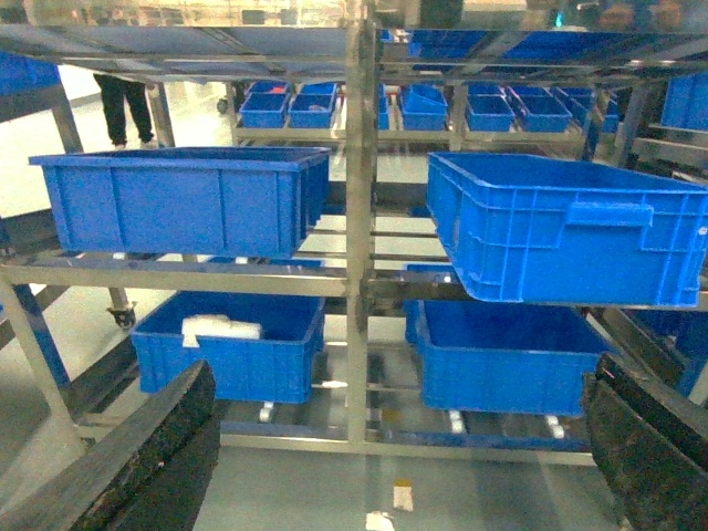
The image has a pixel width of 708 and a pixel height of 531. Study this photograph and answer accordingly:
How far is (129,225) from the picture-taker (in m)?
0.806

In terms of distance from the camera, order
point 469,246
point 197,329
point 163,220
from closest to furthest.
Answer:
point 469,246 → point 163,220 → point 197,329

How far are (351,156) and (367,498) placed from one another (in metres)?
0.878

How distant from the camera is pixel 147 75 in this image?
1149mm

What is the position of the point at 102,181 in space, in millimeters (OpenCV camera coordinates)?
(-459, -166, 780)

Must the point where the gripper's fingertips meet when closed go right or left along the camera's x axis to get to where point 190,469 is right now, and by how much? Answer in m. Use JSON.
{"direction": "left", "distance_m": 0.043}

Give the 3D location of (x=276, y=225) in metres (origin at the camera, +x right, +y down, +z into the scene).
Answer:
(-0.156, -0.091, 0.791)

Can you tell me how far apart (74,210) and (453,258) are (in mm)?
683

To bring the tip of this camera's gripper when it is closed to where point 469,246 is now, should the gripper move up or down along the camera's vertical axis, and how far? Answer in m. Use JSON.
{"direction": "up", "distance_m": 0.067}

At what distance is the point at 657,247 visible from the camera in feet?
1.932

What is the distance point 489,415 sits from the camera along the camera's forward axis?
3.777 feet

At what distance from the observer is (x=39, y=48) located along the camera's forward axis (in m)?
0.791

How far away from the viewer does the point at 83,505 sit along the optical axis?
67mm

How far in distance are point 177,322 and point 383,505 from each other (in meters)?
0.709

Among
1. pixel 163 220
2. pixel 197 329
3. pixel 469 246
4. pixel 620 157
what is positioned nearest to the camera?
pixel 469 246

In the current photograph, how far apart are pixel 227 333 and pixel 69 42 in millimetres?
618

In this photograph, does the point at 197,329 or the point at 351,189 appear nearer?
the point at 351,189

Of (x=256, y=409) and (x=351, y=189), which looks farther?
(x=256, y=409)

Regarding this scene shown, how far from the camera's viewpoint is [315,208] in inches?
40.44

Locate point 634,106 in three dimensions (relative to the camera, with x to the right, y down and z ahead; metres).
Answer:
(0.745, -0.469, 1.226)

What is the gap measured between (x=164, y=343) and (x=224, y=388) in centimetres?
17.3

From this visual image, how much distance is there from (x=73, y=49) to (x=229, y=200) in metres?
0.400

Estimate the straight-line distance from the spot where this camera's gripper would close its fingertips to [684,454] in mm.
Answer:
52

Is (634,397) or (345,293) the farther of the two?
(345,293)

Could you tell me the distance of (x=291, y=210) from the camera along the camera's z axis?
787mm

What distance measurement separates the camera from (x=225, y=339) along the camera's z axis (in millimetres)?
1003

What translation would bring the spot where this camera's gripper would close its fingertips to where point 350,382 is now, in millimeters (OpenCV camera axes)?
(-37, 185, 775)
